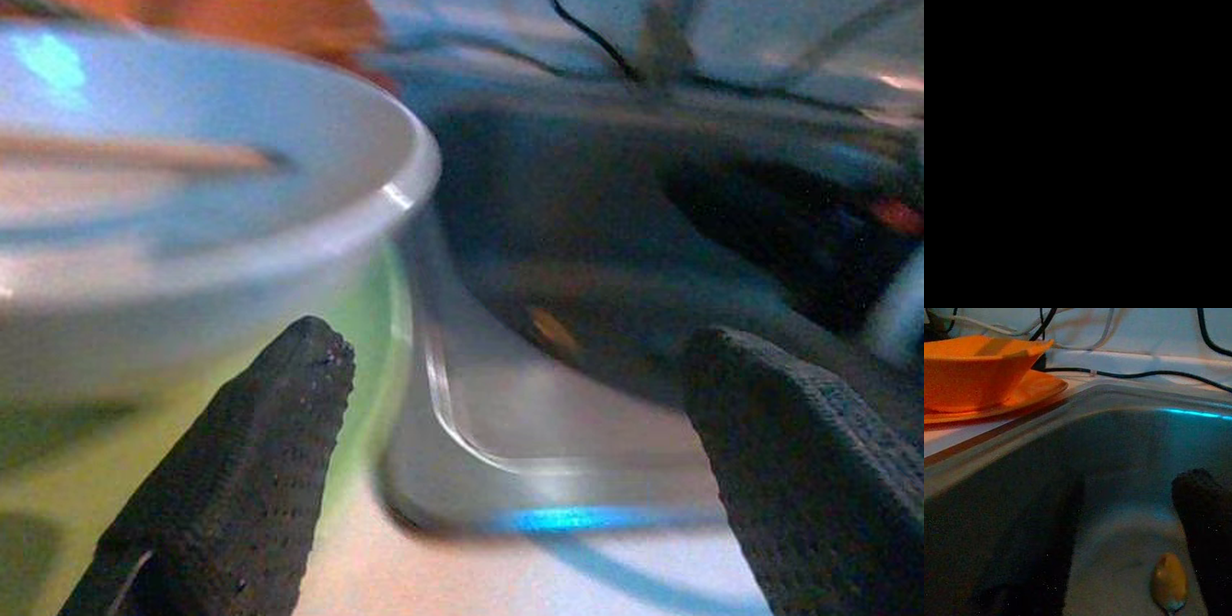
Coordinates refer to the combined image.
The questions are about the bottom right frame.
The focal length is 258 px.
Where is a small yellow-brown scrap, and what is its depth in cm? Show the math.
Pixel: (1169, 580)
Edges: (1150, 584), (1188, 584)
Size in pixels = 1188 - 1150 = 38 px
Real size ≈ 4.3 cm
Distance = focal length × real size / size in pixels = 258 × 4.3 / 38 = 29.2 cm
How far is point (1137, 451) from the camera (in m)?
0.311
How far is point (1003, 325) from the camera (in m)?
0.462
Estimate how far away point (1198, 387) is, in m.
0.348
